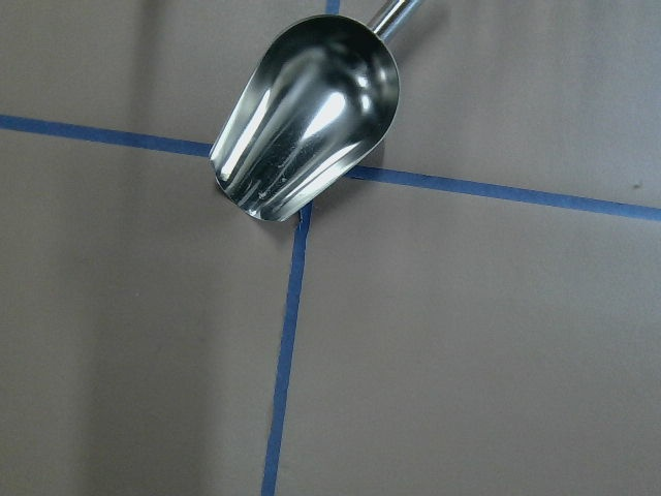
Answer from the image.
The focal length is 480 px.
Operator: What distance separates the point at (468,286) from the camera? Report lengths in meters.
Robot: About 0.369 meters
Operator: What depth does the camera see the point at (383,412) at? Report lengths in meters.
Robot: About 0.364 meters
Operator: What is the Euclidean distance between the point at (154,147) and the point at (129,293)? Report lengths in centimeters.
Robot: About 10.8 centimeters
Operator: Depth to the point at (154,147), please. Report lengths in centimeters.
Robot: About 34.9 centimeters
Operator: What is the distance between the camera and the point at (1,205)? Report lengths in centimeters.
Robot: About 33.9 centimeters
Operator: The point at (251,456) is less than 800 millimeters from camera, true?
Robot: Yes
